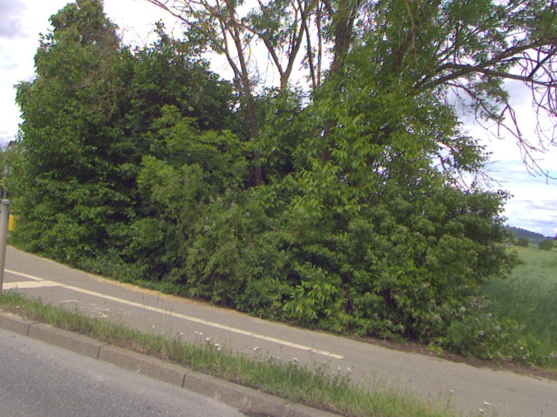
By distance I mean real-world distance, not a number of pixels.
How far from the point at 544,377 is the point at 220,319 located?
5178 mm

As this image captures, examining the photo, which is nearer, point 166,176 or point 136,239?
point 166,176

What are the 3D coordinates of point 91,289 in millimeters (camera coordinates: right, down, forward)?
(-3421, 1435, 10058)

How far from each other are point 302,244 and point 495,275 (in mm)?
3831

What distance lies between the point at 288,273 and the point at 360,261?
1328 millimetres

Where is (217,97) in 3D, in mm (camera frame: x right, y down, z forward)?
(-1735, -3017, 15932)

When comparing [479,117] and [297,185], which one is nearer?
[297,185]

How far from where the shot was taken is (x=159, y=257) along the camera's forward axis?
480 inches

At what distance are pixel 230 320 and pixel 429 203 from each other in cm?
404

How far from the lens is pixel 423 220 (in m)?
10.5

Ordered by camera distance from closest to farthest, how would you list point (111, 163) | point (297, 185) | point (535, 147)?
point (535, 147)
point (297, 185)
point (111, 163)

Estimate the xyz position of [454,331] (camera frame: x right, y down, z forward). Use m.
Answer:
(2.93, 2.01, 9.93)

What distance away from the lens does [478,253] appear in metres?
10.3

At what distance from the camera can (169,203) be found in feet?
33.6

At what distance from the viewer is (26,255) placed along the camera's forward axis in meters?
13.3

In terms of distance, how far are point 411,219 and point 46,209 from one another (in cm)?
838

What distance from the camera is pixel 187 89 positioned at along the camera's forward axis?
13.4 m

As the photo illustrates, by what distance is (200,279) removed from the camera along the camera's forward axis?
37.4 feet

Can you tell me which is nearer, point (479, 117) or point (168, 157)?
point (168, 157)

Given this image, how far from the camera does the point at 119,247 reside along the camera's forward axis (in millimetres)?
13586

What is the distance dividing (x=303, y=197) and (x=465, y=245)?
3.56m

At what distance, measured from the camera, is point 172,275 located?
11.5m

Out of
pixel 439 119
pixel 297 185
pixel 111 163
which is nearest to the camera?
pixel 297 185
